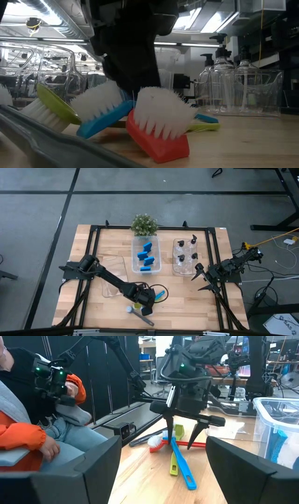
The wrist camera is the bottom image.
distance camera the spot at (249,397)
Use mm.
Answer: Estimated at 667 millimeters.
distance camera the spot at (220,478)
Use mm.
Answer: Estimated at 87 millimeters.
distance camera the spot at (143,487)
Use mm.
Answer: Estimated at 311 millimeters.
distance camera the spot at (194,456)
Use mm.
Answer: Estimated at 401 millimeters.
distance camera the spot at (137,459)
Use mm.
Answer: Estimated at 402 millimeters.
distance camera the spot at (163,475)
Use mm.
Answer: Estimated at 342 millimeters.
